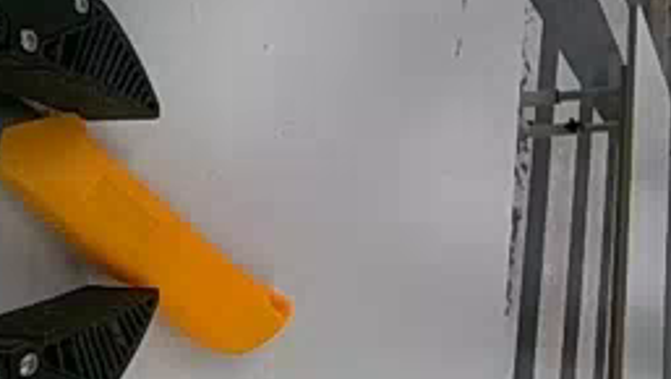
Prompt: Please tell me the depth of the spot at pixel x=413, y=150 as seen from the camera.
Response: 0.373 m

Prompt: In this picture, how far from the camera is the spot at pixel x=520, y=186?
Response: 2.829 m

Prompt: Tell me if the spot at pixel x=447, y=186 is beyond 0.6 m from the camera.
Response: no

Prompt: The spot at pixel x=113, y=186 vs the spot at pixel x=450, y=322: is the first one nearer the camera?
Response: yes

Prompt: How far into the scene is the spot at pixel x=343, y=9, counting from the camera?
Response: 0.313 m

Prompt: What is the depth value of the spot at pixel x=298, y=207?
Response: 0.281 m

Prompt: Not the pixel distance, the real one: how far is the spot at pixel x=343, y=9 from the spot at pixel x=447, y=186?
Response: 0.159 m

